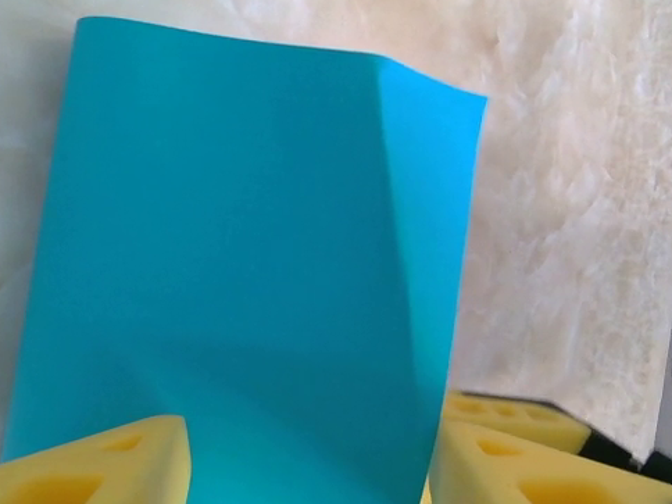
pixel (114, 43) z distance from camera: 9.6 centimeters
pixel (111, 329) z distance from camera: 9.4 centimeters
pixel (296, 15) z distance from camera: 15.2 centimeters
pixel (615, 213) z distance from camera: 36.7 centimeters
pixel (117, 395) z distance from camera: 9.4 centimeters
